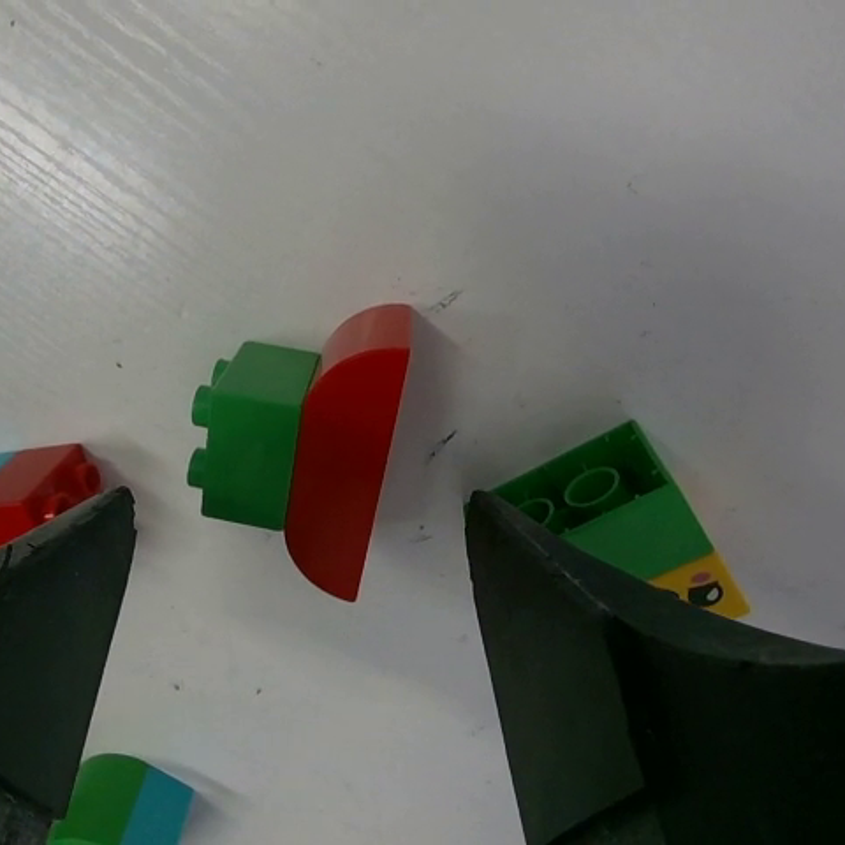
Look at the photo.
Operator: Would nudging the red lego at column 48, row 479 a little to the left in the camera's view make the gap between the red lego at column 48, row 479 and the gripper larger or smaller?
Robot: larger
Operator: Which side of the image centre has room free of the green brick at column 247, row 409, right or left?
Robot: right
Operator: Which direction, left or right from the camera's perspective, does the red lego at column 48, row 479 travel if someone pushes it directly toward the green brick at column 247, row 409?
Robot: right
